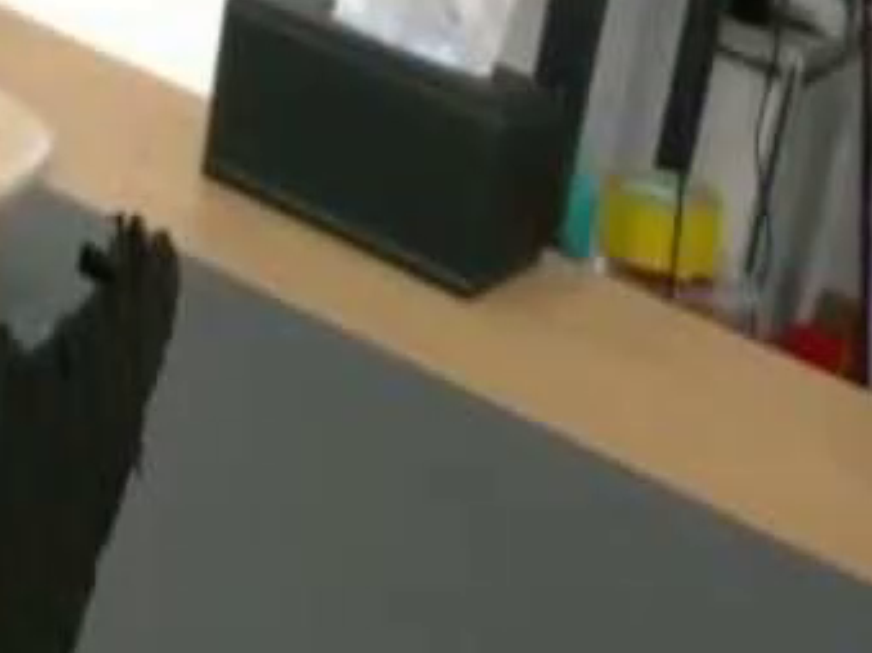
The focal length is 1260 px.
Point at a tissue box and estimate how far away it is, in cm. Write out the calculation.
Position in the image: (430, 165)
Opposite edges: (218, 69), (556, 213)
Size in pixels = √((556 - 218)² + (213 - 69)²) = 367 px
True size ≈ 23.0 cm
Depth = focal length × true size / size in pixels = 1260 × 23.0 / 367 = 79.0 cm
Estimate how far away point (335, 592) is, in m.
0.46
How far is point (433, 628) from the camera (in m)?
0.46
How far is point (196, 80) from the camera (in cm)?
98.9
